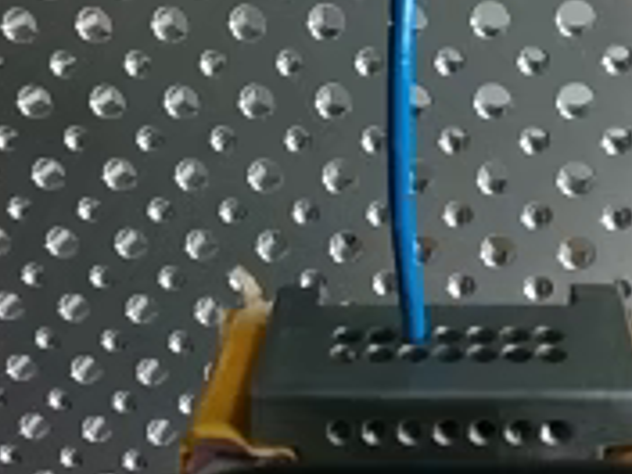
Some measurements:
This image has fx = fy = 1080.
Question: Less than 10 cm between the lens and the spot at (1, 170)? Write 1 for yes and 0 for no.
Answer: 0

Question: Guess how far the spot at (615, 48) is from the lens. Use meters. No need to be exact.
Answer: Around 0.25 m.

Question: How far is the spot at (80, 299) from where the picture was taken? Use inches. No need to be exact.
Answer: I'd estimate 12 in.

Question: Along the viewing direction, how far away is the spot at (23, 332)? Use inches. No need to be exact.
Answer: Close to 13 in.

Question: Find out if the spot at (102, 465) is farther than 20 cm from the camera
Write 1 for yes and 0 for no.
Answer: 1

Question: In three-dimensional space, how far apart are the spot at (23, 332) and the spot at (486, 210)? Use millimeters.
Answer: Roughly 140 mm.

